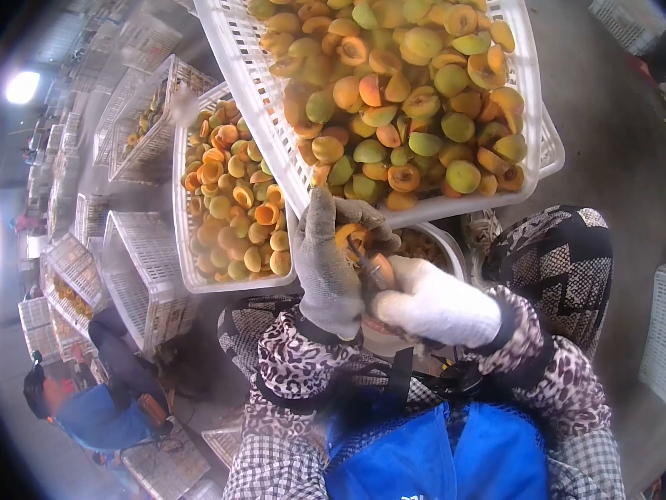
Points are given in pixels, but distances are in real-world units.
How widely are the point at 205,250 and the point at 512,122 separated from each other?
659 millimetres

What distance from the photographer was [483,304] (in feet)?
0.612

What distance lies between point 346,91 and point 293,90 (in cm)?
10.1

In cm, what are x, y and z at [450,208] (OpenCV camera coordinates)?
(16.5, -6.1, 33.3)

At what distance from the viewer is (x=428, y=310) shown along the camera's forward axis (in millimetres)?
191

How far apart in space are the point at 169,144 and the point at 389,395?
1027 millimetres

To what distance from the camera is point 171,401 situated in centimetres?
85.8

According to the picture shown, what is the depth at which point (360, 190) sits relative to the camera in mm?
375

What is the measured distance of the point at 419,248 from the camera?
587mm

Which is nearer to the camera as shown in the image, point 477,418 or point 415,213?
point 477,418

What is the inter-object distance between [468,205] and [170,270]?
3.095ft

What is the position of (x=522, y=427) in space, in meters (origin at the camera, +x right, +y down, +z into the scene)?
(0.170, 0.165, 0.142)

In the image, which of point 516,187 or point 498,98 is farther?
point 516,187

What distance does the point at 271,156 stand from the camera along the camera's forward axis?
0.298 metres

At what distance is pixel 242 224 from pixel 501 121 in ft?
1.653

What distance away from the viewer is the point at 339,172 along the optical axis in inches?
14.79

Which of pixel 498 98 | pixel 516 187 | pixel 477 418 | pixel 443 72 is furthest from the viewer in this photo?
pixel 516 187

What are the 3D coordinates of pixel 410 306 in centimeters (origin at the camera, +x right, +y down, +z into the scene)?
(6.3, 4.6, 19.8)

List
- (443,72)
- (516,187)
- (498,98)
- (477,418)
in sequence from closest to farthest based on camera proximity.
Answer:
(477,418)
(498,98)
(443,72)
(516,187)

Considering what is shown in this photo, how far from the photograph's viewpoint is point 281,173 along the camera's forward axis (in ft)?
1.033

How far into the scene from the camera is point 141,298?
3.138ft

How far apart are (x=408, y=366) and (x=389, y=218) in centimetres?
23.6
